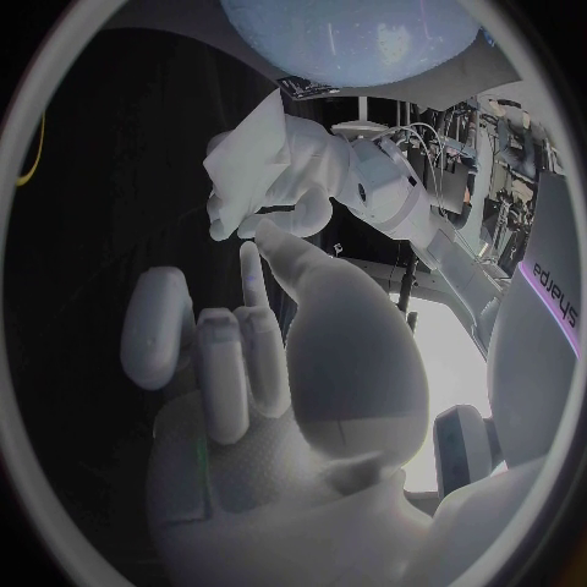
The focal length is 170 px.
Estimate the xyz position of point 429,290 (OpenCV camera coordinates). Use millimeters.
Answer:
(2425, -35, 2211)

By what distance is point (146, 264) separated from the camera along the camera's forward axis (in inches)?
16.01

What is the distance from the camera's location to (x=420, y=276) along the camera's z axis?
238.1 centimetres

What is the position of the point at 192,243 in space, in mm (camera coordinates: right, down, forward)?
(-383, -156, 574)

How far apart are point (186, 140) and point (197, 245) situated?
0.336m

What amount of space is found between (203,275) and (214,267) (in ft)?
0.229

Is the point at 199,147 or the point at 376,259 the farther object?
the point at 376,259

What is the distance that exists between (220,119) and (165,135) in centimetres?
28.4

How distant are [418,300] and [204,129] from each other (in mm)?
3155

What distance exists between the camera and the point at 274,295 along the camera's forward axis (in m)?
1.403

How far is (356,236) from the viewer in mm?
2631

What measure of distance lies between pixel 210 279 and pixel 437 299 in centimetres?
314.2

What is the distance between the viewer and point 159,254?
0.448 metres

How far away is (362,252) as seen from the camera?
2.713 metres

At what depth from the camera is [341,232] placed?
8.840 ft

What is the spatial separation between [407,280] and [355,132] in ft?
4.195

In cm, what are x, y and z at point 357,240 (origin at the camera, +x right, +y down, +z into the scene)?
(119.5, -73.4, 265.0)

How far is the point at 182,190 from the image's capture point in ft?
1.566

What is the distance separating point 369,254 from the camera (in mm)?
2673

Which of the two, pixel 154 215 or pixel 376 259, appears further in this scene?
pixel 376 259
